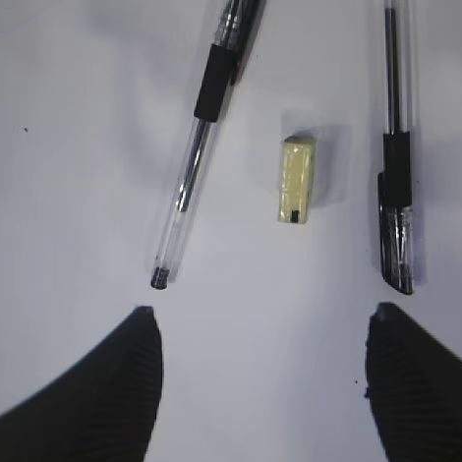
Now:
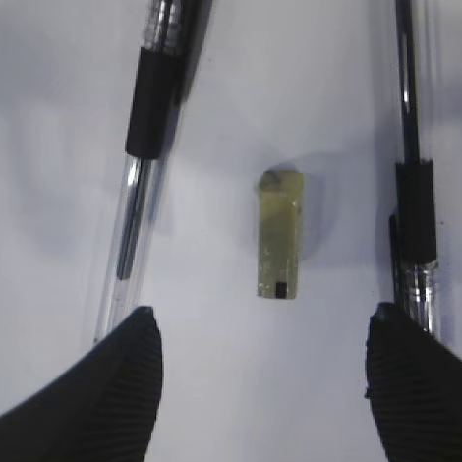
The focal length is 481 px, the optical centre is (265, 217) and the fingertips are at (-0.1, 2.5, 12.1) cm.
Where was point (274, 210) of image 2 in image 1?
[293, 157]
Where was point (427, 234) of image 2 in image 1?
[404, 185]
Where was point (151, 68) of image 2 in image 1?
[217, 58]
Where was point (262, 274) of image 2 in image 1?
[282, 205]
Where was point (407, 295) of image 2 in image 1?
[389, 233]
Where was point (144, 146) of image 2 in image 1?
[207, 110]
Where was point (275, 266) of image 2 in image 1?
[291, 199]
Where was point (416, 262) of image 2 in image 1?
[396, 207]
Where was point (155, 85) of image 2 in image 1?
[219, 69]
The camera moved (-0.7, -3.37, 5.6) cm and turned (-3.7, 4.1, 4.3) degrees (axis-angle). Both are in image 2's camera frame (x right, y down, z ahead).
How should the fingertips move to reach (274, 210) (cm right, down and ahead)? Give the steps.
Match in image 1: (293, 157)
Lens distortion: small
Corrected for the turn = (293, 157) rotated by (3.7, -4.1, -4.3) degrees = (253, 125)
Parallax in y = 125 - 210 = -85 px
Pixels from centre = 125 - 217 = -92 px
Depth = (focal length * move down - pixels from centre * move ahead) / parallax = (481 * (-3.37) - (-92) * 5.6) / (-85) = (-1620.97 - (-515.2)) / (-85) = -1105.77 / (-85) = 13.0 cm
Right of the camera = (x - centre x) * depth / focal length = (274 - 265) * 13.0 / 481 = 0.2 cm
Down from the camera = (y - centre y) * depth / focal length = (210 - 217) * 13.0 / 481 = -0.2 cm
Offset = (right, down, depth) - fingertips = (0.2, -0.2, 13.0) - (-0.1, 2.5, 12.1) = (0.3, -2.7, 0.9) cm
Is that point where the fingertips would close? no
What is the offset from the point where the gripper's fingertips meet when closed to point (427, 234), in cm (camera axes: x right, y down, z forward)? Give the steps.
Match in image 1: (404, 185)
Lens distortion: small
Corrected for the turn = (404, 185) rotated by (3.7, -4.1, -4.3) degrees = (364, 146)
Parallax in y = 146 - 234 = -88 px
Pixels from centre = 146 - 217 = -71 px
Depth = (focal length * move down - pixels from centre * move ahead) / parallax = (481 * (-3.37) - (-71) * 5.6) / (-88) = (-1620.97 - (-397.6)) / (-88) = -1223.37 / (-88) = 13.9 cm
Right of the camera = (x - centre x) * depth / focal length = (427 - 265) * 13.9 / 481 = 4.7 cm
Down from the camera = (y - centre y) * depth / focal length = (234 - 217) * 13.9 / 481 = 0.5 cm
Offset = (right, down, depth) - fingertips = (4.7, 0.5, 13.9) - (-0.1, 2.5, 12.1) = (4.8, -2.0, 1.8) cm
Is that point where the fingertips would close? no
